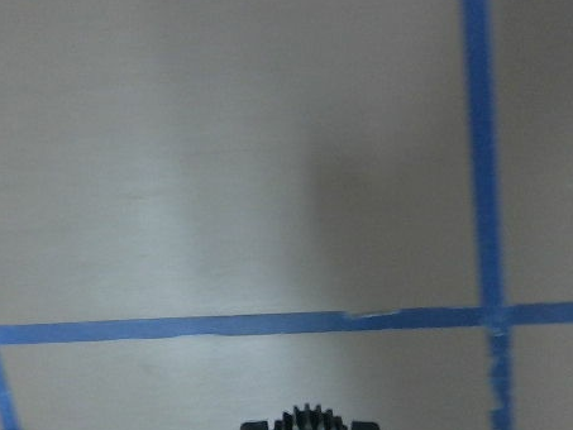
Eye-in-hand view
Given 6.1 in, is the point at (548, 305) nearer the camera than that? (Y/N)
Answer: N
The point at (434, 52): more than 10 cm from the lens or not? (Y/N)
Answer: Y
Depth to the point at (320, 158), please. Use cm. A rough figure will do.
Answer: It's roughly 25 cm from the lens.
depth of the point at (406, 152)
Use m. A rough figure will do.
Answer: That's 0.25 m.
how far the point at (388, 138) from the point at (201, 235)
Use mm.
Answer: ~93 mm
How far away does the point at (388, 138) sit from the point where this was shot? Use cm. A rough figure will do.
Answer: I'd say 25 cm.
